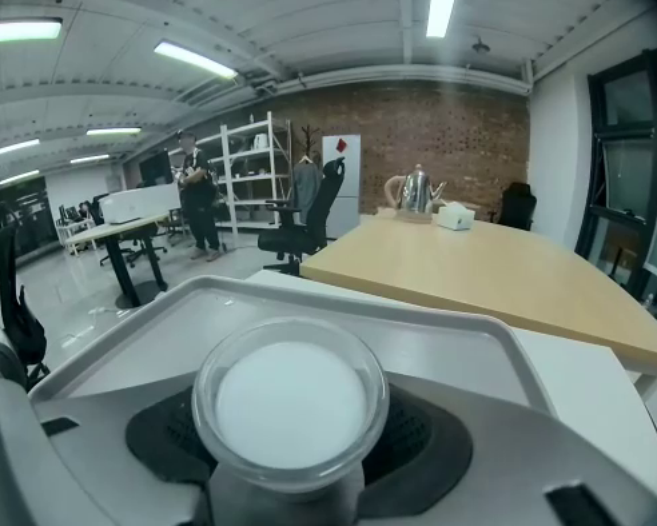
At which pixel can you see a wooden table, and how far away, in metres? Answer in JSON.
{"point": [484, 275], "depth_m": 0.38}
